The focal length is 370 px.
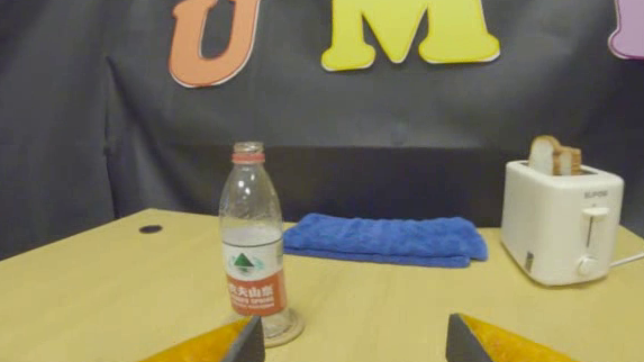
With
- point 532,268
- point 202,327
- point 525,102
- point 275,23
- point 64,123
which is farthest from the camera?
point 64,123

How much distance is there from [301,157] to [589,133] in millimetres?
595

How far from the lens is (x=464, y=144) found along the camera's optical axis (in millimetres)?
633

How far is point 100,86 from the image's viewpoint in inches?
37.92

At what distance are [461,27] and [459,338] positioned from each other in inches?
26.01

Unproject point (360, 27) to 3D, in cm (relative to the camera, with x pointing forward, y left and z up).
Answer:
(69.1, -7.5, 36.7)

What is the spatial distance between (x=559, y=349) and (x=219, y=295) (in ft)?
1.40

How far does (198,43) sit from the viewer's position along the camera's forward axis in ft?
2.86

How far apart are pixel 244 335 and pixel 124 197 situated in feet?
3.55

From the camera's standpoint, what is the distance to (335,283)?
0.50m

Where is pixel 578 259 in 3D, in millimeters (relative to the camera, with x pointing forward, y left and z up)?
(371, -329, -123)

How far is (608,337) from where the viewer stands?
9.97 inches

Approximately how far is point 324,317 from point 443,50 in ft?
1.88

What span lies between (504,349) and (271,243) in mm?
263

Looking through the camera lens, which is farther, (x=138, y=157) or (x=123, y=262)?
(x=138, y=157)

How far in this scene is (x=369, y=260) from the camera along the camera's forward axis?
1.890 feet

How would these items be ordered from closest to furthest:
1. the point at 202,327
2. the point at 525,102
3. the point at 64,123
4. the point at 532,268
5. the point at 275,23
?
the point at 202,327
the point at 532,268
the point at 525,102
the point at 275,23
the point at 64,123

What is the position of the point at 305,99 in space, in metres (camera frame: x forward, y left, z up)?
(0.760, 0.039, 0.200)

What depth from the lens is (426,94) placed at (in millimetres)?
652

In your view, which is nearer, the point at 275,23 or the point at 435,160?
the point at 435,160

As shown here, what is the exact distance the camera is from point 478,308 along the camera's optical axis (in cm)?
38.8

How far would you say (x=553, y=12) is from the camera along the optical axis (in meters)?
0.49
